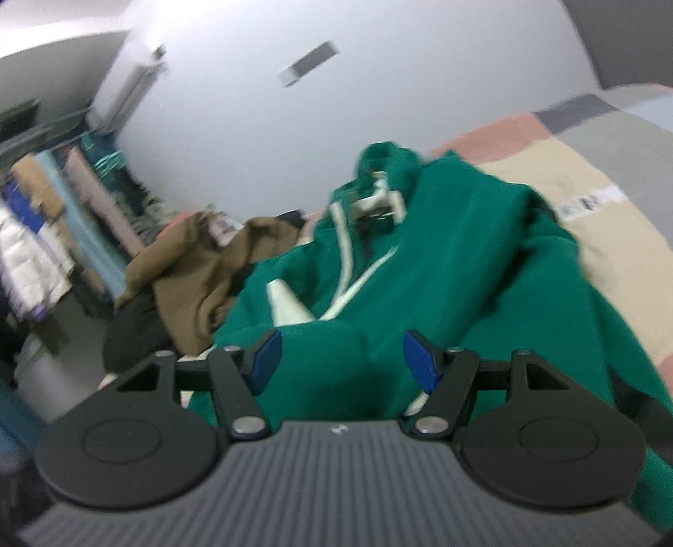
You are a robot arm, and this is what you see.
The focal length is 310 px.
<question>Estimate the extra distance from the camera to the surface at (207, 44) compared with the surface at (363, 14). Answer in m.</question>
<answer>Roughly 0.22 meters.</answer>
<question>Ranking the surface at (520, 102) and the surface at (176, 173) by distance from the camera, which comes out farther?</question>
<answer>The surface at (176, 173) is further.</answer>
<question>Find which of the surface at (558, 101) and the surface at (100, 147) lies farther from the camera.</question>
<answer>My answer is the surface at (100, 147).</answer>
<question>Please report the distance between the lens and the surface at (206, 344). Answer in m.</question>
<answer>Maybe 0.52 meters.</answer>
